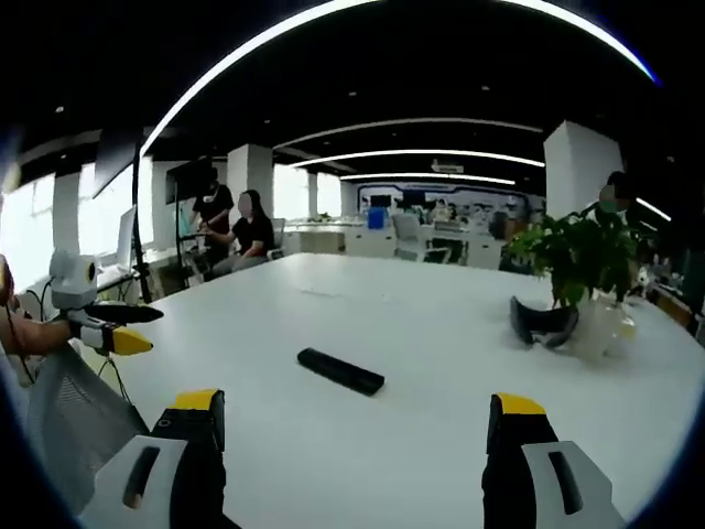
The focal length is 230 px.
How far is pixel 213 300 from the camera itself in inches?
24.66

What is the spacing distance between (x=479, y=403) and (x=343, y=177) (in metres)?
6.131

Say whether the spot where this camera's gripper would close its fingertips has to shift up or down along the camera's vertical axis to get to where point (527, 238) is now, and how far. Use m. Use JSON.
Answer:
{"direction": "up", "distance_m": 0.167}

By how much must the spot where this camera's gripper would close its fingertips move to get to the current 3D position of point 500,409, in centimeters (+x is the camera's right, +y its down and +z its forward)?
(5.3, 0.0, -5.2)

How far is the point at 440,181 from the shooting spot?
5216 mm

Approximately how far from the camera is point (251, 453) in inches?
7.35

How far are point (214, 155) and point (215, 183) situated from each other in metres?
2.348

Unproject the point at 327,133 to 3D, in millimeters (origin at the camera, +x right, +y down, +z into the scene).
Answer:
(-459, -2586, 3404)

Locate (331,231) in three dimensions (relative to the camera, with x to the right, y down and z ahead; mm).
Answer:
(-336, -745, 3294)

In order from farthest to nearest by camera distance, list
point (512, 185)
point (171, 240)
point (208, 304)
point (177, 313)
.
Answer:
point (512, 185), point (171, 240), point (208, 304), point (177, 313)

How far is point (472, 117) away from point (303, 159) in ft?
12.528

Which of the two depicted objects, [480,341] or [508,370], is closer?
[508,370]

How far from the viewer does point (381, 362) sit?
14.48 inches

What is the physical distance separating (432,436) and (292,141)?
14.898 ft

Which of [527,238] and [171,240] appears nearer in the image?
[527,238]

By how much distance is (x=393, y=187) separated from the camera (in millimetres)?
5475

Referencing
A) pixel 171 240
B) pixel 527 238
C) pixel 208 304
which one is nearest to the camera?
pixel 527 238

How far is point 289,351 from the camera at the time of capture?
1.304 feet

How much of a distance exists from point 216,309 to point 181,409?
0.593m

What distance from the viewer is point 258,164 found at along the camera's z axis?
3.504 metres

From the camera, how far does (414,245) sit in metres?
2.121

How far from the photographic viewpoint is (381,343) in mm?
425

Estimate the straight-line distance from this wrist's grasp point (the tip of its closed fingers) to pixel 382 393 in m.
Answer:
0.194

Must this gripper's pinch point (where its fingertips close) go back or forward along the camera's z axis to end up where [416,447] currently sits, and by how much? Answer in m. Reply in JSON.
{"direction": "forward", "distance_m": 0.075}

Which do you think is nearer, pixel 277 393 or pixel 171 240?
pixel 277 393

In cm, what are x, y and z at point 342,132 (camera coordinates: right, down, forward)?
(-21.8, -268.2, 351.2)

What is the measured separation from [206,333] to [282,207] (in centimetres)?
506.5
